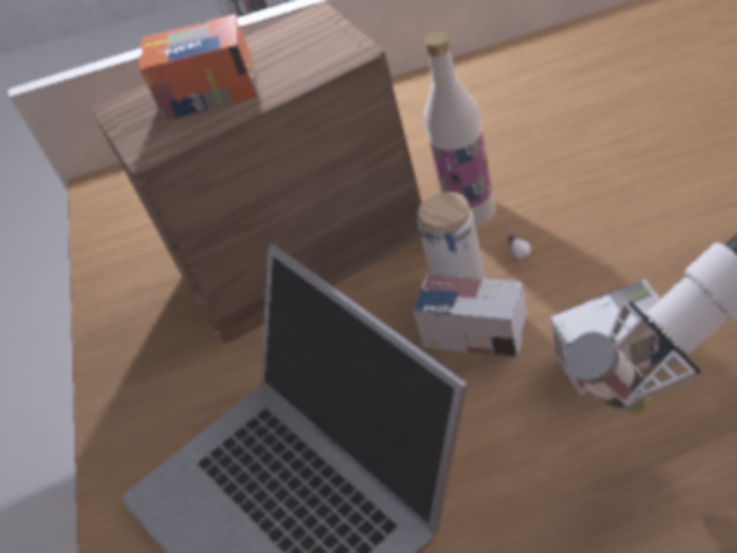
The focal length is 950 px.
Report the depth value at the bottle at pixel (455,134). 1.29m
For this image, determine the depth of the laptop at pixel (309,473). 1.15m
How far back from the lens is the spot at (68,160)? 1.70m
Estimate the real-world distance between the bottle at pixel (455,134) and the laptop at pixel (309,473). 0.49m
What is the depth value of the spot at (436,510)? 1.04m
